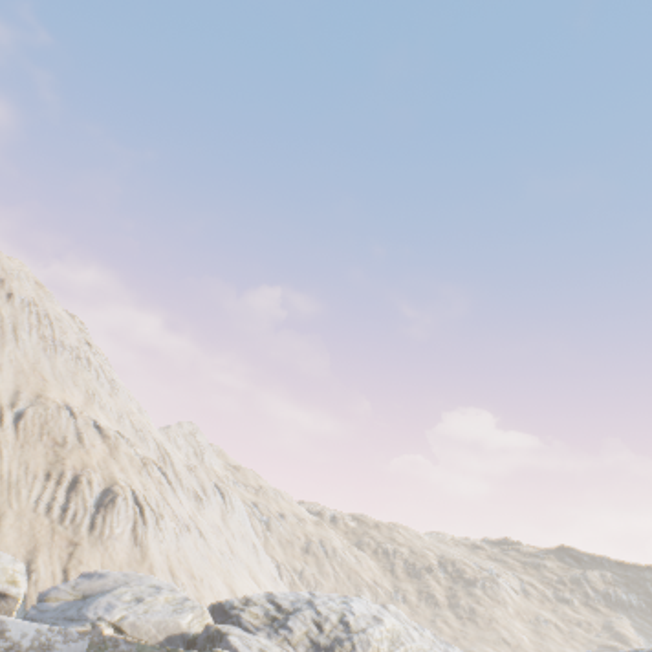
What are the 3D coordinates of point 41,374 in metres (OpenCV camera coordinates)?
(-36.08, 6.71, 81.10)

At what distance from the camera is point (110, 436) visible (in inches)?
2944

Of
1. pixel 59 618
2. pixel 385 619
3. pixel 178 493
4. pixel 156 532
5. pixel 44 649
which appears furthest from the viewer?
pixel 178 493

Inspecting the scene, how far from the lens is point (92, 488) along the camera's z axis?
61.8m

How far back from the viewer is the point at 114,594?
1332 inches

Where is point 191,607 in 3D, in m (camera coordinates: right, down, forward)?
(-7.30, 16.00, 33.58)

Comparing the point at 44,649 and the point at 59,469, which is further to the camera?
the point at 59,469

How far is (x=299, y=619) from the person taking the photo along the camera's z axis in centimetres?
3501

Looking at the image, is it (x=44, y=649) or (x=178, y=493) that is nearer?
(x=44, y=649)

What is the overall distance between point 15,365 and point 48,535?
103 feet

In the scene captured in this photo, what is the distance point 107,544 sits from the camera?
184 ft

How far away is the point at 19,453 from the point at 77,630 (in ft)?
125

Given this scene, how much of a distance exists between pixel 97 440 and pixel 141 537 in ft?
57.6

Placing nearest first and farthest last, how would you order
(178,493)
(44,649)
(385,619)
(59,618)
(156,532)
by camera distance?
(44,649)
(59,618)
(385,619)
(156,532)
(178,493)

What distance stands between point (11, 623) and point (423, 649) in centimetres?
2364

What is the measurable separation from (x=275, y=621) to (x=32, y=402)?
164 ft

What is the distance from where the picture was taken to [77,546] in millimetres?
53954

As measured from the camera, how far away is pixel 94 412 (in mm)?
82704

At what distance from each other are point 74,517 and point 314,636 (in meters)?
32.3

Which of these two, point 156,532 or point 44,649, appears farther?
point 156,532

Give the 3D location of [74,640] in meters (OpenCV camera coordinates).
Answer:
(-11.78, 15.19, 29.17)

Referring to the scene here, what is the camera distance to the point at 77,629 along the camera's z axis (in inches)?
1159

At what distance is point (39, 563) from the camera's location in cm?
4985
